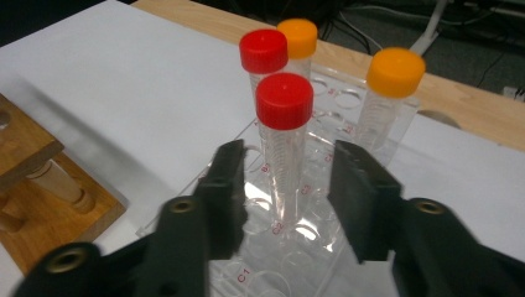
If the fingers spread to 3 centimeters, is the orange cap at (396, 71) narrow enough for them?
[A] No
[B] Yes
B
Direction check: does moving the red cap at (285, 89) to the orange cap at (396, 71) mean going left or right in the image?
[A] right
[B] left
A
Is the red cap at (285, 89) too wide for gripper fingers that max out at 5 centimeters?
[A] No
[B] Yes
A
